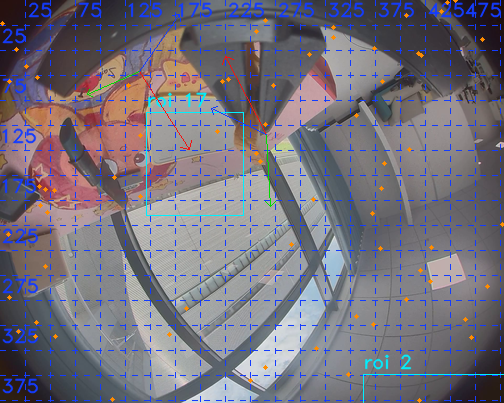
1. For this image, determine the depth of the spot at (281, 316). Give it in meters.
0.95
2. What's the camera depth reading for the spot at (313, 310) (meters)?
1.28
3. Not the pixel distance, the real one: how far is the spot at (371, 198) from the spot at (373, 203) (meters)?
0.14
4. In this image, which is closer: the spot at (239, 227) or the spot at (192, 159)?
spot at (192, 159)
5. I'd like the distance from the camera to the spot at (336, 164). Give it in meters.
2.30
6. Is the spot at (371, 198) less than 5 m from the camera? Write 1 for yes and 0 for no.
1
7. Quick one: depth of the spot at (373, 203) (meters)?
2.29
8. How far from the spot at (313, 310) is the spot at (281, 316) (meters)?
0.65
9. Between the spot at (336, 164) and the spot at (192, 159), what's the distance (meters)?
2.68
